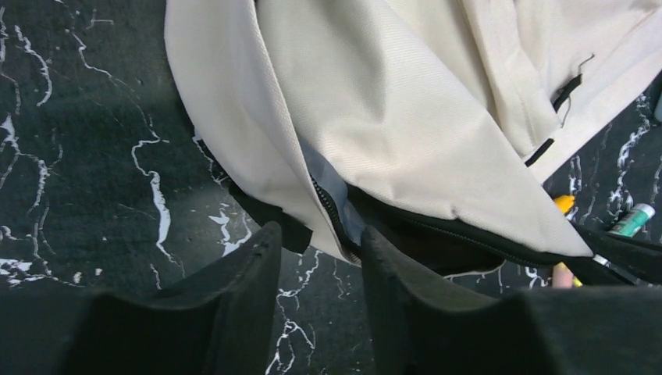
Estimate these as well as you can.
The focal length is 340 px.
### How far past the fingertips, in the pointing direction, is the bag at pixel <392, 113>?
Roughly 5.3 cm ahead of the tips.

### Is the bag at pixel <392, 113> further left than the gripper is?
No.

